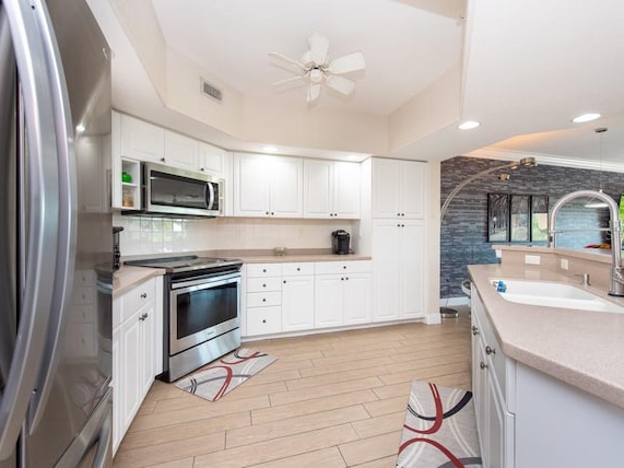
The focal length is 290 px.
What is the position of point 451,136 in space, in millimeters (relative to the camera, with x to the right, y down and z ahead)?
(1371, -954, 2786)

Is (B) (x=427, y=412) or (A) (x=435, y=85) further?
(A) (x=435, y=85)

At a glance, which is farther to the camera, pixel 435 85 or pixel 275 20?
pixel 435 85

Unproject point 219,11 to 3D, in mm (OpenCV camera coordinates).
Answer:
(-609, -1469, 1934)

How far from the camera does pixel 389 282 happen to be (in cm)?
367

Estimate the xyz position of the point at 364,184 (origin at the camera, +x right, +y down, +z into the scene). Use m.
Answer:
(0.69, -0.65, 3.76)

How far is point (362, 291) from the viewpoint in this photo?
3.57 metres

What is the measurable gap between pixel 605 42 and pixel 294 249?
10.6ft

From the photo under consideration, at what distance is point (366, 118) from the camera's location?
11.5 feet

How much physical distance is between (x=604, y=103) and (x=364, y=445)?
2843 millimetres

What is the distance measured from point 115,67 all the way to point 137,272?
1.32 metres

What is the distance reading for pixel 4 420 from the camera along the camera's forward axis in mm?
489

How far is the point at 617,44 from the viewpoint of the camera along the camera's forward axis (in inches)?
54.0

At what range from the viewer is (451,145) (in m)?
3.11

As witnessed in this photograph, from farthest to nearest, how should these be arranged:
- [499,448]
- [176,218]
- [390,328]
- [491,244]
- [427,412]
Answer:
[491,244] → [390,328] → [176,218] → [427,412] → [499,448]

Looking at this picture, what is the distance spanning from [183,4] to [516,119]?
104 inches

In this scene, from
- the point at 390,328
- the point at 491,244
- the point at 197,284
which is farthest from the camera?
the point at 491,244

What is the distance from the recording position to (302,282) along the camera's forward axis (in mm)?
3354

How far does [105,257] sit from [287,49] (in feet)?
6.90

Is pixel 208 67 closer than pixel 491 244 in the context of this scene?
Yes

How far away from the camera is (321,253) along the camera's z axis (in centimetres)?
399

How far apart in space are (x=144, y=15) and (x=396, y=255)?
3.25 metres

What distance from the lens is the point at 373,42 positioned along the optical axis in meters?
2.19
